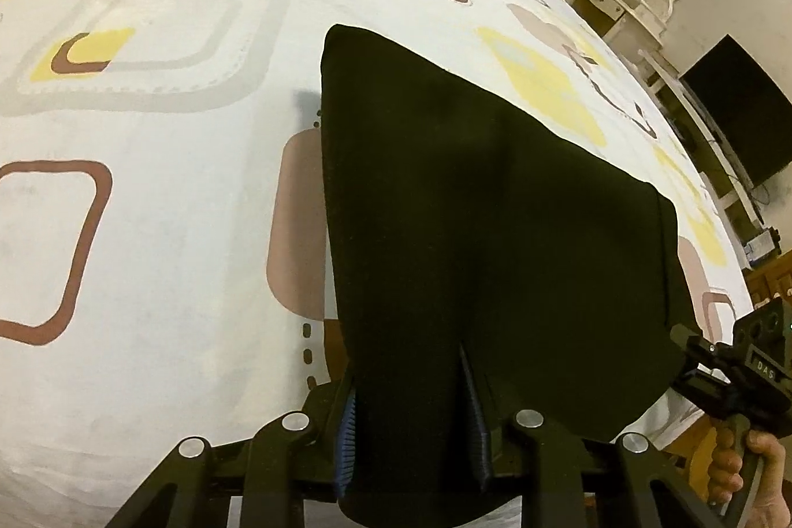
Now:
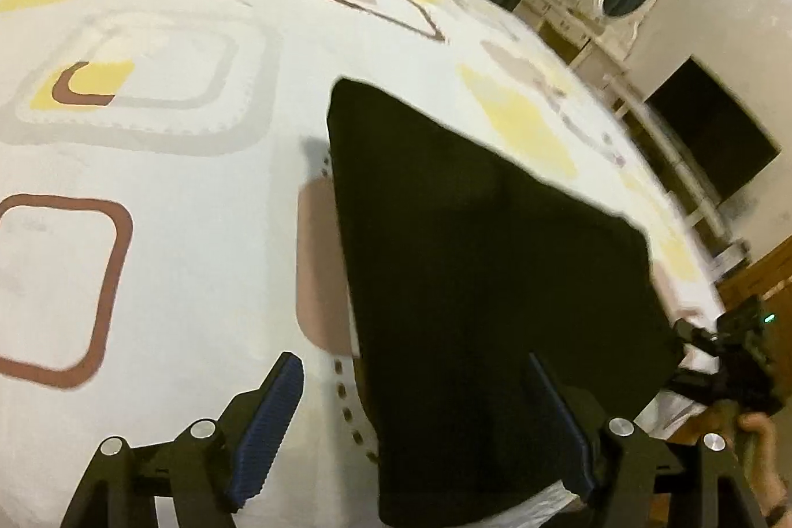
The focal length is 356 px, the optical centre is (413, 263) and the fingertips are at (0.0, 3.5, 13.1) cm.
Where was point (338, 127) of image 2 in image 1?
[329, 71]
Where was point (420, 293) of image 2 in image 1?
[403, 252]
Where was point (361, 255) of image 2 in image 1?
[339, 209]
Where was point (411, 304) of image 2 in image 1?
[391, 264]
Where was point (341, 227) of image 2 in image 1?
[325, 179]
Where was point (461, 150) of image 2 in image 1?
[463, 95]
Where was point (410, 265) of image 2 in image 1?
[394, 221]
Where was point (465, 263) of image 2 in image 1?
[460, 222]
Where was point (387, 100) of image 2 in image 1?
[385, 43]
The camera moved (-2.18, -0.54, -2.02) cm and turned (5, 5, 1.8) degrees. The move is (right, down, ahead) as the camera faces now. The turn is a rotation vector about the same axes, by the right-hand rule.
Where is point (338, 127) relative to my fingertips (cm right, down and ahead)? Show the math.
Same point in image 1: (329, 71)
Lens distortion: too large to triangulate
Depth ≈ 20.8 cm
Right of the camera ≈ -4.7 cm
Down from the camera ≈ -8.6 cm
From the fingertips = (right, down, depth) − fingertips = (-4.7, -8.6, 20.8) − (0.0, 3.5, 13.1) = (-4.7, -12.1, 7.7) cm
Is that point where the fingertips would close? no
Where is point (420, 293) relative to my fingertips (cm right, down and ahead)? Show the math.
Same point in image 1: (403, 252)
Lens distortion: small
Without the rotation = (403, 252) rotated by (-5, -5, -1.8) degrees = (372, 284)
Shift in x = 372 − 420 = -48 px
Pixels from centre = 372 − 413 = -41 px
Depth = (focal length × move right − pixels from centre × move ahead) / shift = (356 × (-2.18) − (-41) × (-2.02)) / (-48) = (-776.08 − 82.82) / (-48) = -858.9 / (-48) = 17.9 cm
Right of the camera = (x − centre x) × depth / focal length = (420 − 413) × 17.9 / 356 = 0.4 cm
Down from the camera = (y − centre y) × depth / focal length = (293 − 263) × 17.9 / 356 = 1.5 cm
From the fingertips = (right, down, depth) − fingertips = (0.4, 1.5, 17.9) − (0.0, 3.5, 13.1) = (0.4, -2.0, 4.8) cm
Is that point where the fingertips would close? no
